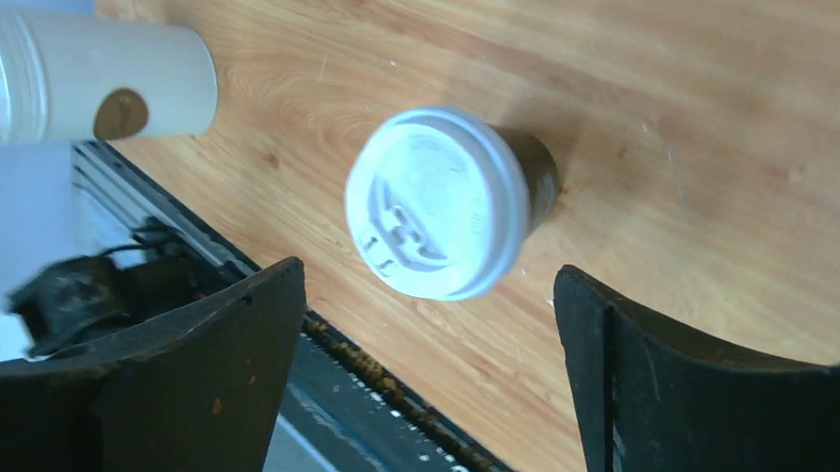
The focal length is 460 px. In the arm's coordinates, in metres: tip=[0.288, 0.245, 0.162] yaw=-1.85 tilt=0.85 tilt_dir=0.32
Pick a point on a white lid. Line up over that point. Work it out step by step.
White lid: at (437, 200)
Where the gripper would land: (490, 239)
Error right in the image ≈ -0.027 m
Error up in the image ≈ 0.013 m
Image right, in the arm's axes = (cos(yaw), sin(yaw)) = (cos(-1.85), sin(-1.85)) = (-0.276, -0.961)
Image up, in the arm's axes = (-sin(yaw), cos(yaw)) = (0.961, -0.276)
Move = error right * image right + error up * image up = -0.027 * (-0.276, -0.961) + 0.013 * (0.961, -0.276) = (0.020, 0.022) m
Goal = tip + move = (0.288, 0.245) + (0.020, 0.022) = (0.308, 0.267) m
Distance to move = sqrt(0.020^2 + 0.022^2) = 0.030 m
Lined up already (within 0.02 m)? 0.030 >= 0.02, so no
